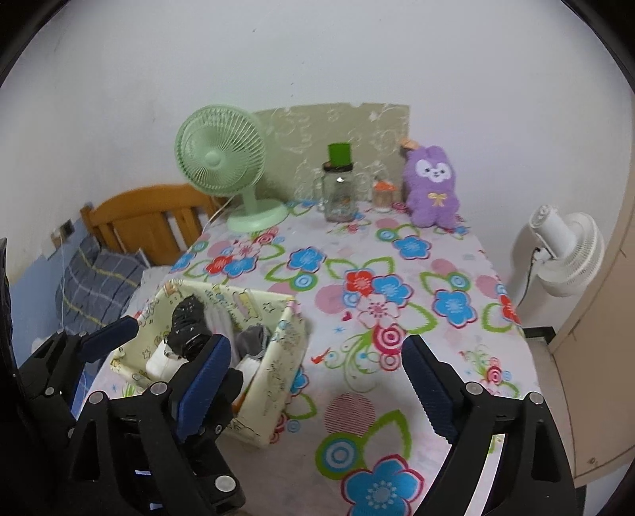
Operator: Need depth of the spot at pixel (383, 321) from the camera. Report lengths in inches.
Robot: 13.6 in
Operator: Need depth of the spot at pixel (417, 341) from the camera. Report lengths in inches.
Robot: 4.1 in
Operator: Need depth of the spot at pixel (333, 418) from the camera. Report lengths in inches.
Robot: 9.6 in
